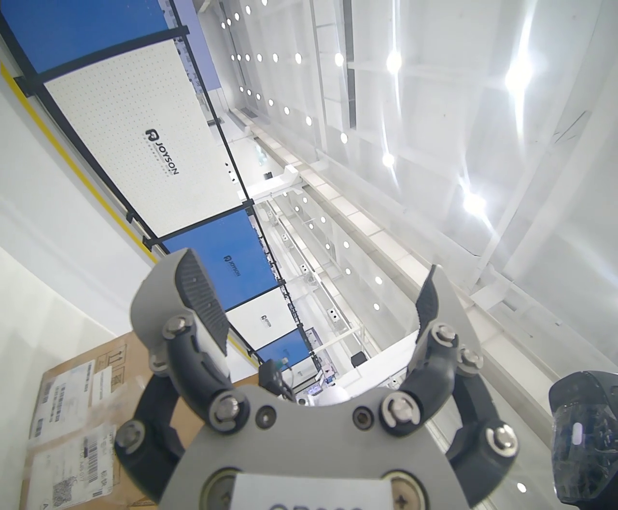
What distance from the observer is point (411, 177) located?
17.850 feet

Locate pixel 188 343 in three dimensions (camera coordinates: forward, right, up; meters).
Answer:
(0.075, -0.042, -0.029)

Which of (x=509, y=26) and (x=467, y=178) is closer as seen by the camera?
(x=509, y=26)

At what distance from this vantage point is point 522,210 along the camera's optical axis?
3.761 metres

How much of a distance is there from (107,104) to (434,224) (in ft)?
19.497

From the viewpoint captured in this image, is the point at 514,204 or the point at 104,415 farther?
the point at 514,204

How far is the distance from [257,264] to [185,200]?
1.261 meters

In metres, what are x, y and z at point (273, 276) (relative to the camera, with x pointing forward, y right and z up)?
(3.509, -0.610, -0.326)

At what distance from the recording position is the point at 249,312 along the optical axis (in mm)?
3761

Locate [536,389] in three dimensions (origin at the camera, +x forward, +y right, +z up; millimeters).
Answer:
(3982, 4195, -2553)

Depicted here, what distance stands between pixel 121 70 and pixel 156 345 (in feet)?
7.948

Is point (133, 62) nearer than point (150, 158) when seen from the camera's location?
Yes

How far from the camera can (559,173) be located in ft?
10.080

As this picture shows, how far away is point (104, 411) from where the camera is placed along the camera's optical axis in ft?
0.904

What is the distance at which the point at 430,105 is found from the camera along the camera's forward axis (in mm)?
4230

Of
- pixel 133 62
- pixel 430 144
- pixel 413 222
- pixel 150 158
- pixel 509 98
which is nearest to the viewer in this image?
pixel 133 62

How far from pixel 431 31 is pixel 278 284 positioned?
481.2cm

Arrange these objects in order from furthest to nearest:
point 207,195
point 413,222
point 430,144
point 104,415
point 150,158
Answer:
point 413,222
point 430,144
point 207,195
point 150,158
point 104,415

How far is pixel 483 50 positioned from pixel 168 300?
16.165 ft

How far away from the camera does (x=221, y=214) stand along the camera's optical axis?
257.0cm

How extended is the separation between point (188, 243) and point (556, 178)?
517.0 centimetres

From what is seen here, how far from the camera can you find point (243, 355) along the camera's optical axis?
403.3cm

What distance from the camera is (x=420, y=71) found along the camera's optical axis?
400.0 cm
